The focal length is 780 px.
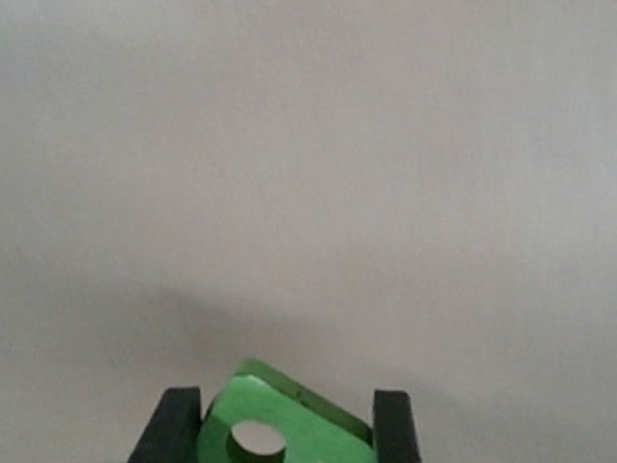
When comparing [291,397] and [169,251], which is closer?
[291,397]

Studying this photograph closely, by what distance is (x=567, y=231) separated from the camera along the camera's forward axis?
0.206m

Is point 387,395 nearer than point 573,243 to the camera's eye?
Yes

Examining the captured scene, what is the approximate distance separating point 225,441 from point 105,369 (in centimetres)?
7.5

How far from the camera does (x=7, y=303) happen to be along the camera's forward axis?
21.2cm

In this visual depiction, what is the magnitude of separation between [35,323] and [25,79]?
0.065 meters

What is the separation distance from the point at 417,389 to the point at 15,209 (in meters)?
0.118

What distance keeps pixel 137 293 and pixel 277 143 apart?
0.055 meters

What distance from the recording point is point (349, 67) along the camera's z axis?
201 mm

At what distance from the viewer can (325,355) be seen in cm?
21.2

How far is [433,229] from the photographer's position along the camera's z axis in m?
0.207

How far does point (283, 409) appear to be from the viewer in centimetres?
14.7

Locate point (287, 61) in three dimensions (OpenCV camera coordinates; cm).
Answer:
(-0.5, -4.5, 20.1)

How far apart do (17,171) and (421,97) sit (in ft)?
0.356

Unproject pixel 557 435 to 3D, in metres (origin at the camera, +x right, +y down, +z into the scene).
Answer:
(0.068, 0.056, 0.215)

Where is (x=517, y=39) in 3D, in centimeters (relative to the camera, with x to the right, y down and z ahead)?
(5.5, -5.0, 19.9)

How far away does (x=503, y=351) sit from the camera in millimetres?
211

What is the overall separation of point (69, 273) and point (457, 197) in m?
0.105

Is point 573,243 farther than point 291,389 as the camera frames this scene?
Yes

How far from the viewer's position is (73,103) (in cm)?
20.3

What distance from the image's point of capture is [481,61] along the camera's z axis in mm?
200
